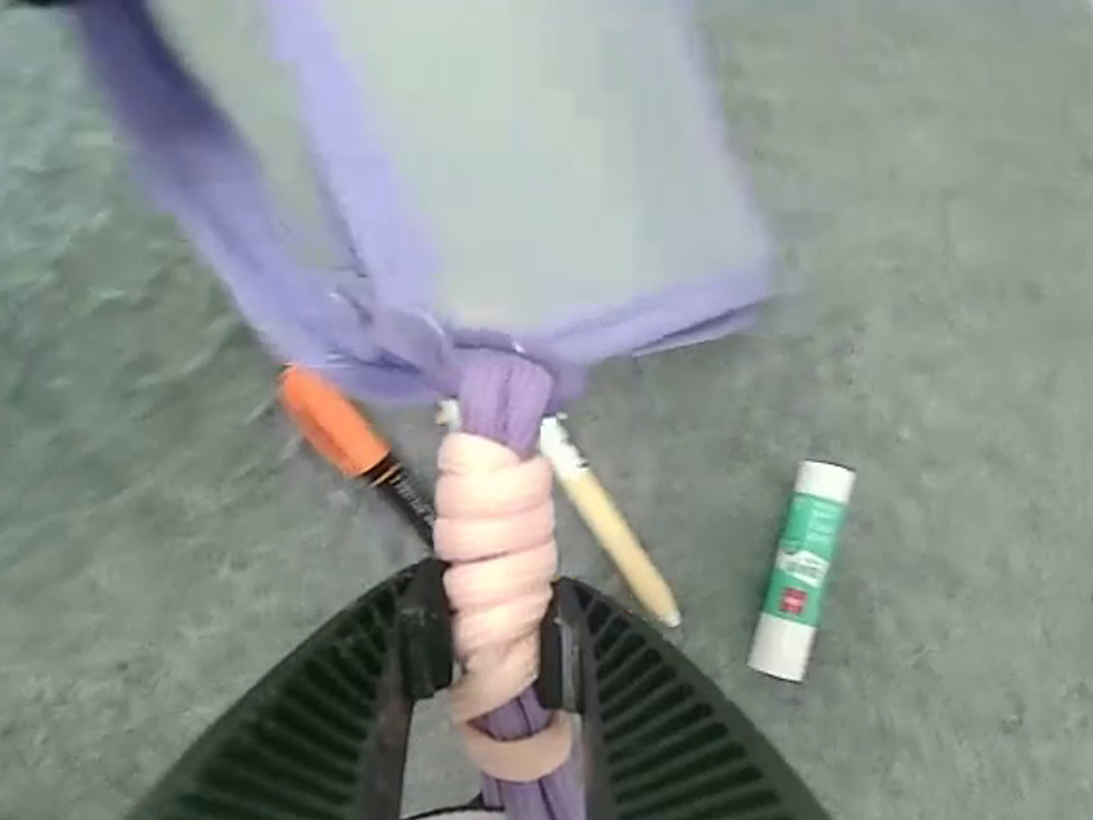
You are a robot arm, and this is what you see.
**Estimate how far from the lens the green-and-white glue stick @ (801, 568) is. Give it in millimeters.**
It's roughly 322 millimeters from the lens.

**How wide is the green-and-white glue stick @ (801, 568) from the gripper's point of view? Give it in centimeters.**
Probably around 1.9 centimeters.

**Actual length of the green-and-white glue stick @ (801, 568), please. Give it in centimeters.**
My estimate is 8.3 centimeters.

